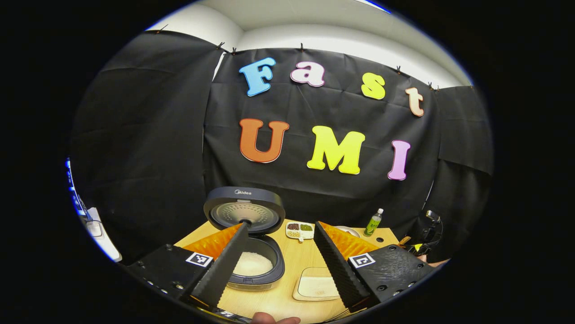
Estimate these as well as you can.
Tell me the distance between the camera and the surface at (368, 148). Measure in millimetres.
842

Tell me the distance between the camera and the surface at (370, 226). Measure in millimetres.
645

Tell me the distance between the camera and the surface at (262, 219). Measure in millimetres.
385

Tell me the distance between the camera and the surface at (222, 153). Measure in millimetres.
906

